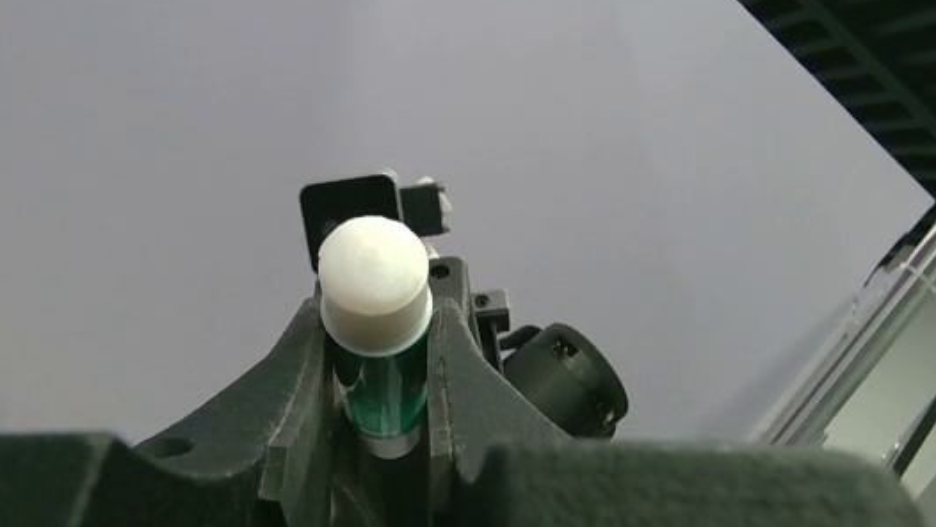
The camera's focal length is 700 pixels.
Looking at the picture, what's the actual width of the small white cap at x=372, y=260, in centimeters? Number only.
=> 1.7
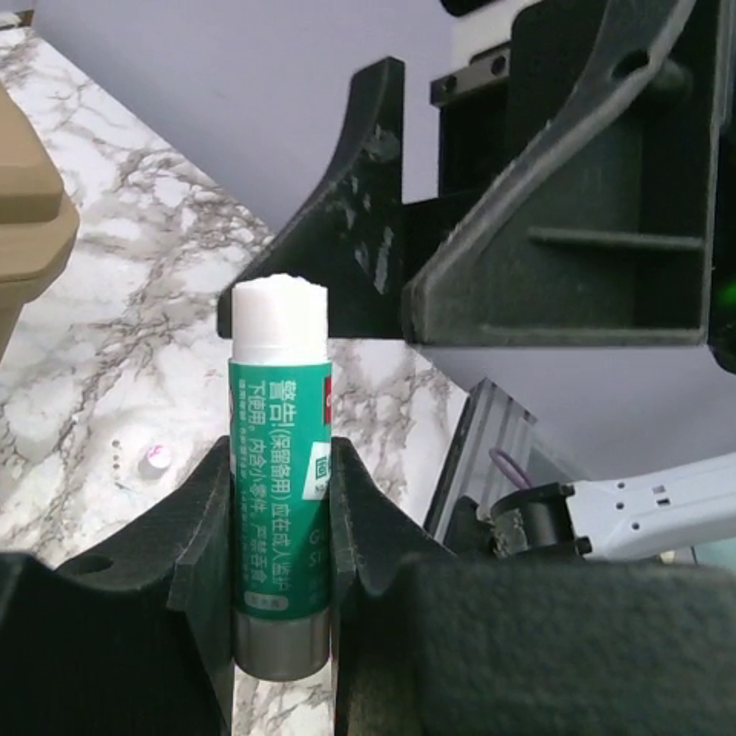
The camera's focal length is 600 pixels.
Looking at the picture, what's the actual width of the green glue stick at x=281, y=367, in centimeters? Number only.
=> 1.8
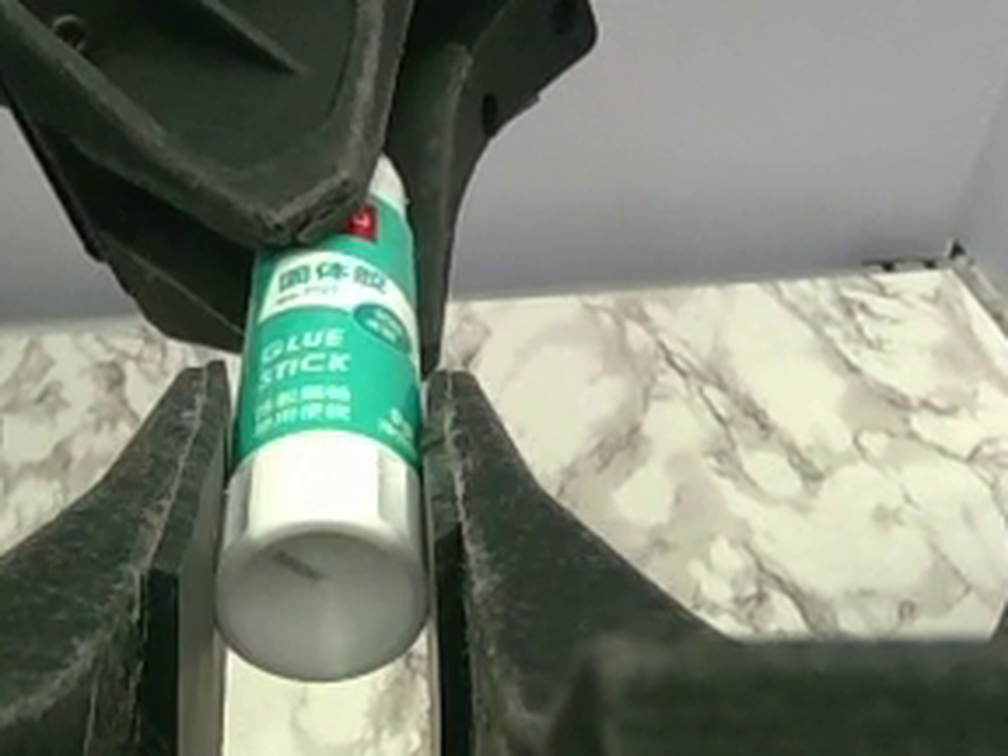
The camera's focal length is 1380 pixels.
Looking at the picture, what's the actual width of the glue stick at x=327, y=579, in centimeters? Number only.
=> 1.7
